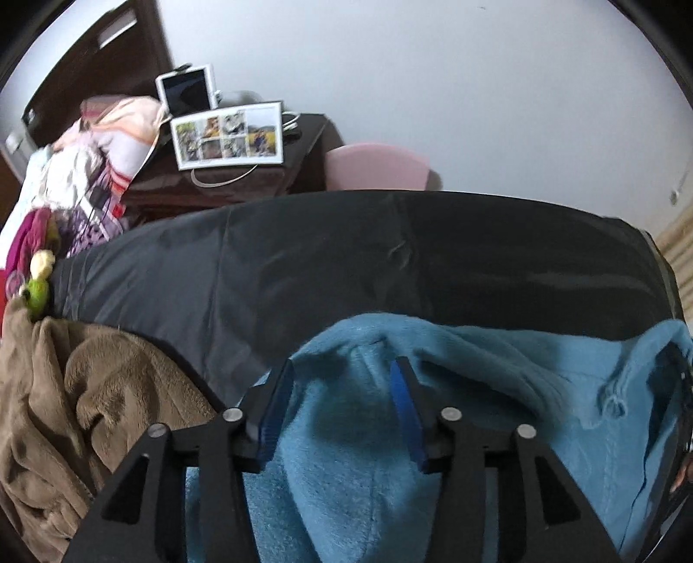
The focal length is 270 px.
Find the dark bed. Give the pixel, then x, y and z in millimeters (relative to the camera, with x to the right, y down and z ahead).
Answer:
(390, 260), at (34, -27, 194)

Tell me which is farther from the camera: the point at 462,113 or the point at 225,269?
the point at 462,113

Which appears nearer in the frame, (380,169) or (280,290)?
(280,290)

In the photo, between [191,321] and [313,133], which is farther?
[313,133]

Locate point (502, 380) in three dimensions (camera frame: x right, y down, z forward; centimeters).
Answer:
(8.6, 4.6, 12.2)

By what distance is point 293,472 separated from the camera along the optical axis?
114mm

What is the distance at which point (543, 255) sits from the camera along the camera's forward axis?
0.667ft

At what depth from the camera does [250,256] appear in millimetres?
192

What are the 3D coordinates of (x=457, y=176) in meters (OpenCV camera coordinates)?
(0.357, -0.378, 0.732)

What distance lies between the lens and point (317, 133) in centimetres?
59.2

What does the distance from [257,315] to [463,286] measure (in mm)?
148

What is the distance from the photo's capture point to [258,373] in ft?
0.503

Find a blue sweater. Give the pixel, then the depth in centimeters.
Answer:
(355, 455), 11.9 centimeters

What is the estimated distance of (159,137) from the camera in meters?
0.512

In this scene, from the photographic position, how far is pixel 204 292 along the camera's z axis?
0.178 meters

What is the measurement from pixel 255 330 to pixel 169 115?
2.488 ft

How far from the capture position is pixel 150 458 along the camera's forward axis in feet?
0.168

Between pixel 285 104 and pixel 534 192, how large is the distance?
2.724 feet

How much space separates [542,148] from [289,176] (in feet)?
2.329
